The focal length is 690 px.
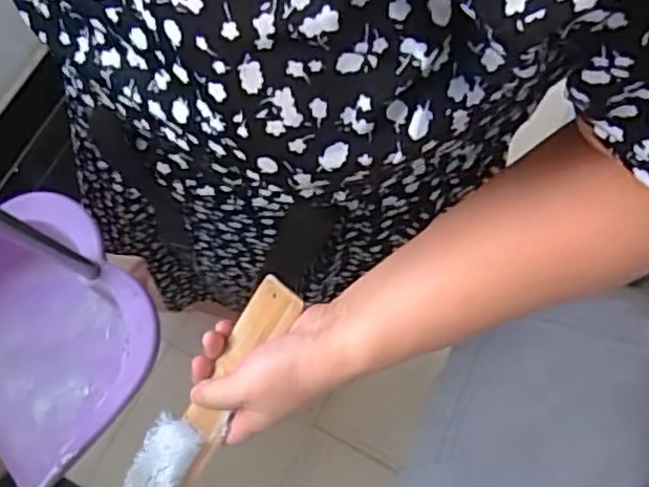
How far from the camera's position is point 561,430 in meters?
0.909

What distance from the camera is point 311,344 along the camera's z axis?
0.407 metres

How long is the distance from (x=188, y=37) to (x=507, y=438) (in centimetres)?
79.0

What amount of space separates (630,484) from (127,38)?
0.803m

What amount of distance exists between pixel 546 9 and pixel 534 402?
804 mm

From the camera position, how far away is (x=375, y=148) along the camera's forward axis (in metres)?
0.285

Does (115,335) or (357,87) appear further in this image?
(115,335)

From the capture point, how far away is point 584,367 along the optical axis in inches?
36.70

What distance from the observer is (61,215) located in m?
0.658

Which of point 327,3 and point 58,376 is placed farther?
point 58,376

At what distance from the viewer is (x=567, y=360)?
3.096 feet

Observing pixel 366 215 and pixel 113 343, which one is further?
pixel 113 343

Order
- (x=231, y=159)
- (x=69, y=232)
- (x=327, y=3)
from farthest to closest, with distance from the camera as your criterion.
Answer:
1. (x=69, y=232)
2. (x=231, y=159)
3. (x=327, y=3)

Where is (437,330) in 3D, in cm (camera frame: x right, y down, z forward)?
(6.1, 4.8, 38.4)

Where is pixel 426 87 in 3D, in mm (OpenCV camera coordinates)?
(36, -57, 269)

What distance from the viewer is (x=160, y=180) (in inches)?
18.21

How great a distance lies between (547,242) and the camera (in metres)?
0.343

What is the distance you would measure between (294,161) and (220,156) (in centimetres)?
4.7

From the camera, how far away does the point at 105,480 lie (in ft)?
3.933

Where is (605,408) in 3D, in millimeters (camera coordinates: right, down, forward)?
(352, 211, 903)

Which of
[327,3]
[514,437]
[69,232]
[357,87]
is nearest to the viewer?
[327,3]

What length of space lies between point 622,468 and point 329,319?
61.9 cm

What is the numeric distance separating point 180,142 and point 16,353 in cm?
51.7
